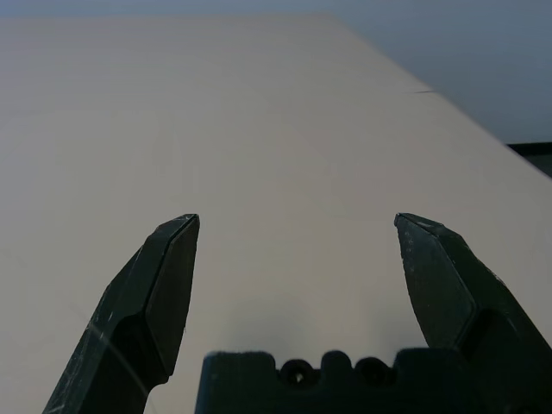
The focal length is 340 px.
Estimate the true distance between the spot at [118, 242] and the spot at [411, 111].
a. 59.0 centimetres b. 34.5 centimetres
b.

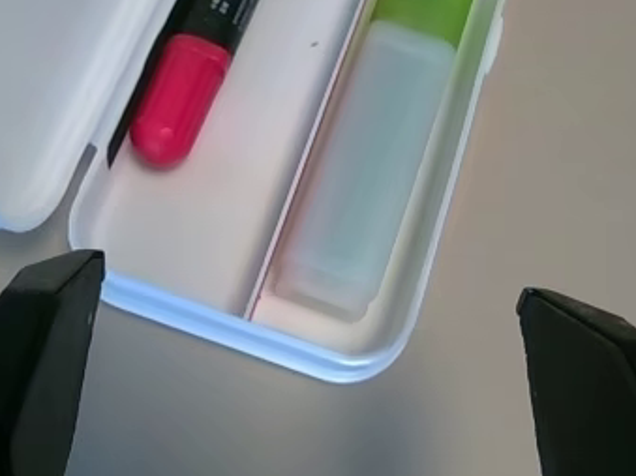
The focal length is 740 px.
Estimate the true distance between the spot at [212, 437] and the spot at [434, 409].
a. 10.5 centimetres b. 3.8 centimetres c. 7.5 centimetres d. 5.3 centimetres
d.

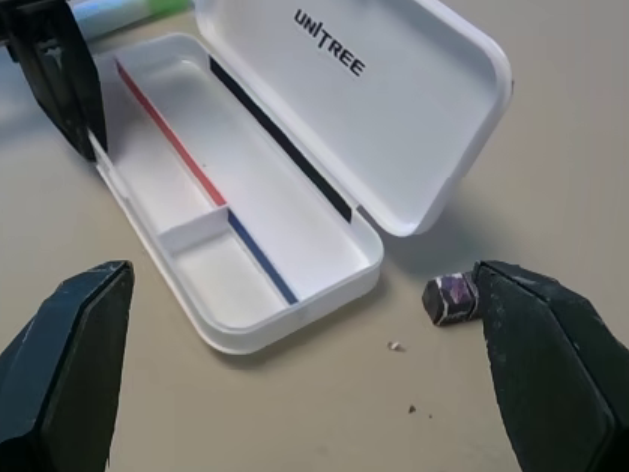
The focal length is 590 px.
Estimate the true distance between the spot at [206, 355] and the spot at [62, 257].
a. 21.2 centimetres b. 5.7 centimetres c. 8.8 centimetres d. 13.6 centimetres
c.

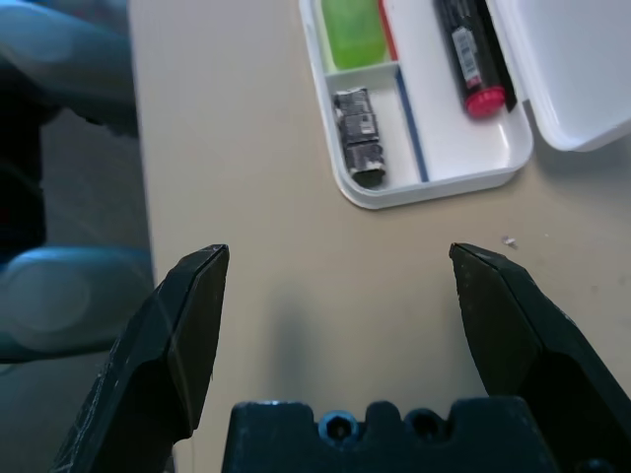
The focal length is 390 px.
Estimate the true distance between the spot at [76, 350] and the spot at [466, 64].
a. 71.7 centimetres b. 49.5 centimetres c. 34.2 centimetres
c.

